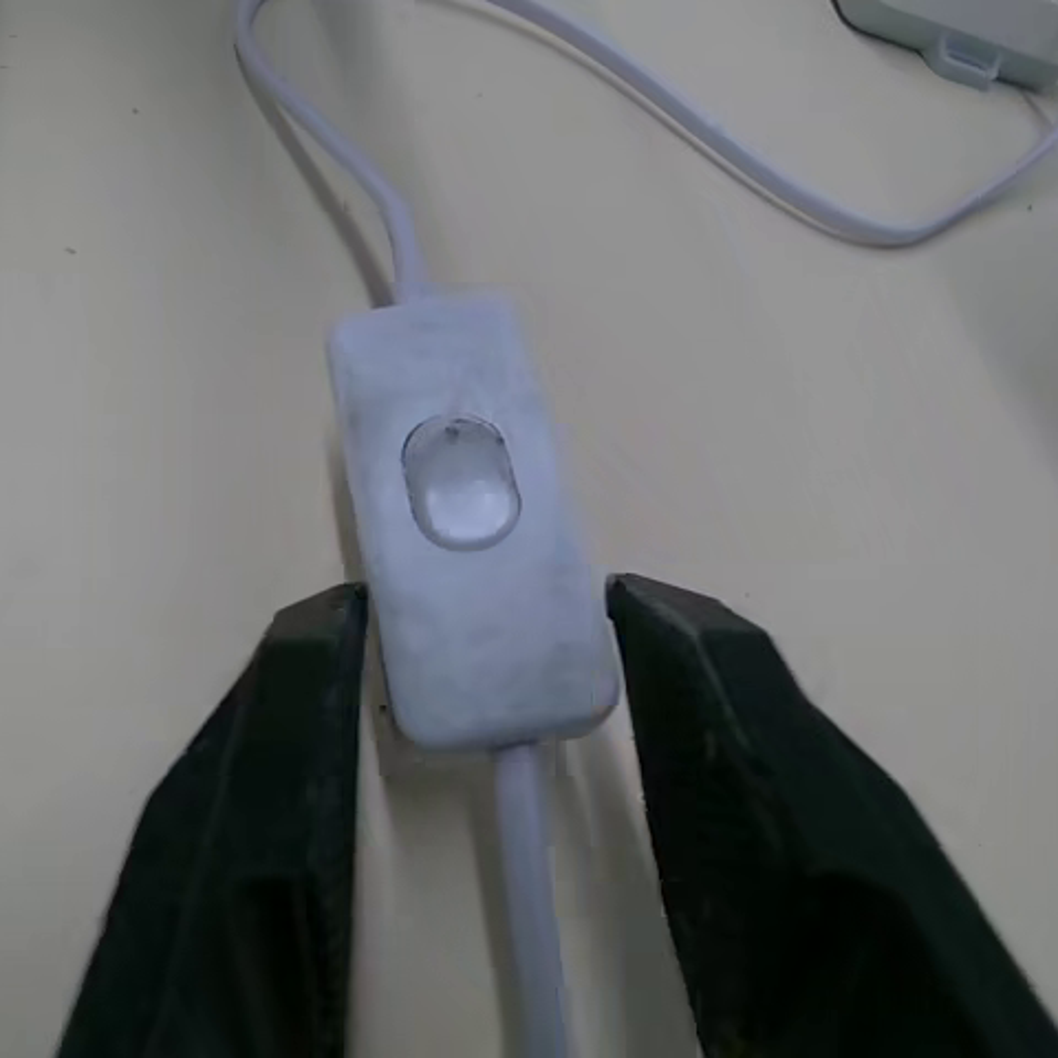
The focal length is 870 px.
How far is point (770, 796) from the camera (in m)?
0.06
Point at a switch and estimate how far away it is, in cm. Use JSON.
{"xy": [468, 543], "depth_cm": 9.2}
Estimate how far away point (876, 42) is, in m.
0.25
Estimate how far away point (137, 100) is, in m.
0.16
